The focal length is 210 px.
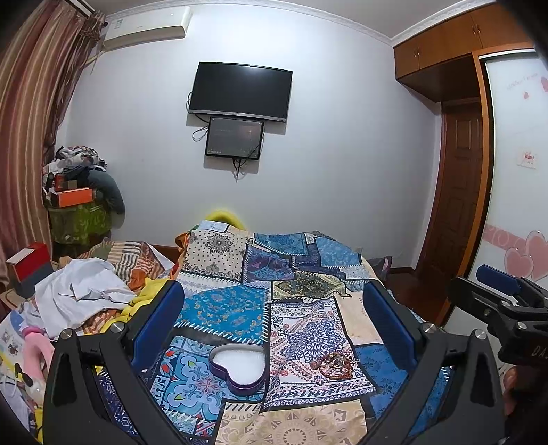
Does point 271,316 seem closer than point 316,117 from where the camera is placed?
Yes

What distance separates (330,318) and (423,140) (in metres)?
2.232

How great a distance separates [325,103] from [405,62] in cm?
104.0

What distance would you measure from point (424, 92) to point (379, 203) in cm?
137.6

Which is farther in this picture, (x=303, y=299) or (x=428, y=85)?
(x=428, y=85)

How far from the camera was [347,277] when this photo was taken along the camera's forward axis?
0.780 meters

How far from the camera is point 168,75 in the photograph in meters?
1.265

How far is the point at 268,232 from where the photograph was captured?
1742mm

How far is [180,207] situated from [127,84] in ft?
4.046

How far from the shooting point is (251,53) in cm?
132.0

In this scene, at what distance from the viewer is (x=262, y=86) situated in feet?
4.448

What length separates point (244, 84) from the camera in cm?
133.1

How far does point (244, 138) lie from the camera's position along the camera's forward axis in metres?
1.439

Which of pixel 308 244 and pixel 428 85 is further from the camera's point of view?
pixel 428 85

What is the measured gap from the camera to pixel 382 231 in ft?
6.292

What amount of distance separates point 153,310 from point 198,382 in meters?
0.294

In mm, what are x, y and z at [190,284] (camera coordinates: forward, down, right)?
(651, 205, -276)

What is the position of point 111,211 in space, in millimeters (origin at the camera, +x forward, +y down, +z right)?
(1426, -95, -1382)

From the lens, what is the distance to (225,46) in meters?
1.269

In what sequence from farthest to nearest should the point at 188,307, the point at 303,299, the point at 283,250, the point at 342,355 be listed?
the point at 283,250
the point at 303,299
the point at 188,307
the point at 342,355

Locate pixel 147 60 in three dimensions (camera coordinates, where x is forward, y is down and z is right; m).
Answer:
(1.184, -1.377, -1.077)

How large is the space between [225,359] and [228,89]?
1604 mm

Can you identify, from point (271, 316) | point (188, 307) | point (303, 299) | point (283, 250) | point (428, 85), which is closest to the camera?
point (188, 307)
